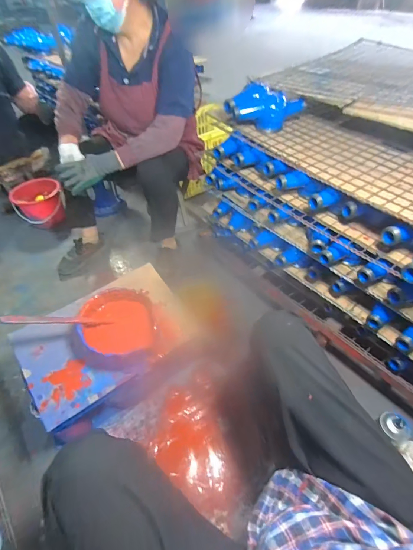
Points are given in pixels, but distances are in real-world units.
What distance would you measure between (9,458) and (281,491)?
72.0 centimetres

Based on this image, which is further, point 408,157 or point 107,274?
point 107,274

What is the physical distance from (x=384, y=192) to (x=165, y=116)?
62.4cm

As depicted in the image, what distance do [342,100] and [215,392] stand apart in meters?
0.845

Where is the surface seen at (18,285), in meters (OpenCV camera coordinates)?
(-0.753, 0.044, 1.170)

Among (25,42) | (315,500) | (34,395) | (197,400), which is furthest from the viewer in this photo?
(25,42)

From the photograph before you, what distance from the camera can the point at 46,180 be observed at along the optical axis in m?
1.351

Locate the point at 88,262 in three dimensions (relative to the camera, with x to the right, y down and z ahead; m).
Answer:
(-0.476, -0.052, 1.175)

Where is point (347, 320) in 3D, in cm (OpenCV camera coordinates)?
(40.6, 13.1, 84.3)

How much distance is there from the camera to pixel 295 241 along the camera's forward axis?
0.839 m

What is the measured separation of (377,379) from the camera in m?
0.821

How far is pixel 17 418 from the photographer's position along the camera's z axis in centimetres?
82.9

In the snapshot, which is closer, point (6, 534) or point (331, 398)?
point (331, 398)

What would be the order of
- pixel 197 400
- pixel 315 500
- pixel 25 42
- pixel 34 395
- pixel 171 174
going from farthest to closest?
pixel 25 42 → pixel 171 174 → pixel 197 400 → pixel 34 395 → pixel 315 500

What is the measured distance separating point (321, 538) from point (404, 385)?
54.5cm

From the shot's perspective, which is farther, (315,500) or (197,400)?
(197,400)

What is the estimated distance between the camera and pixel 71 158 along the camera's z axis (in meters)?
0.903

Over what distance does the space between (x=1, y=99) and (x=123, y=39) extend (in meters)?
0.765

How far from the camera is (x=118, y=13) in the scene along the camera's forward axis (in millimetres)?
738

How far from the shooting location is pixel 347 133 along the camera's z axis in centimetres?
85.6

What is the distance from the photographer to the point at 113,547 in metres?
0.315

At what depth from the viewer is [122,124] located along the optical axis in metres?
0.964

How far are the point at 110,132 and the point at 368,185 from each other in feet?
2.868
